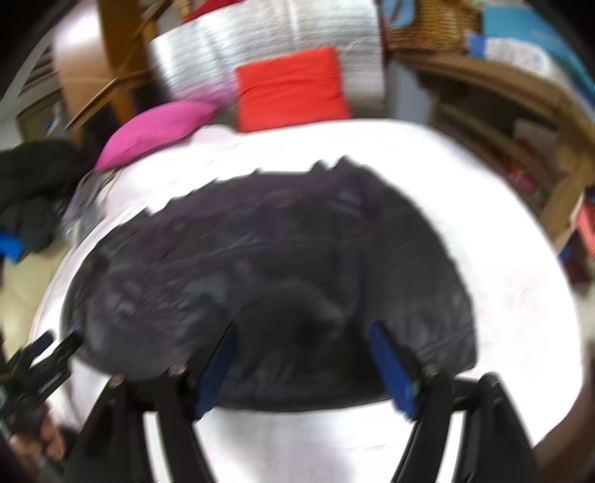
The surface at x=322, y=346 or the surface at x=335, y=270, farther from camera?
surface at x=335, y=270
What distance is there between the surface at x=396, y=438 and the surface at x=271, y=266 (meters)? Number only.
0.169
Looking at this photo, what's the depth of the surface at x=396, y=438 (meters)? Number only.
0.125
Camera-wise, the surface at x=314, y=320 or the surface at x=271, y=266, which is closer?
surface at x=314, y=320
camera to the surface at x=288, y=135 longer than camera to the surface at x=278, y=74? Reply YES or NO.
NO
